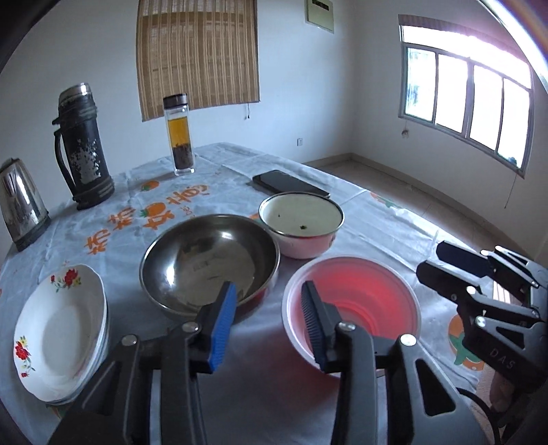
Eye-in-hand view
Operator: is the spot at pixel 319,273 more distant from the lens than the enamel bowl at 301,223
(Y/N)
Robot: N
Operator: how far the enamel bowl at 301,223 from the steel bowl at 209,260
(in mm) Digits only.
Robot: 154
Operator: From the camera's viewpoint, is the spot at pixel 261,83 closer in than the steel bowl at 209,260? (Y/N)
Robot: N
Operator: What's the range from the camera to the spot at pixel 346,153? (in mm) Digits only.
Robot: 3074
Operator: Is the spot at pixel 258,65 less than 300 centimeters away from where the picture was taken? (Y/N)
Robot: Y
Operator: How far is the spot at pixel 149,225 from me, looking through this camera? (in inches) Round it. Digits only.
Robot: 13
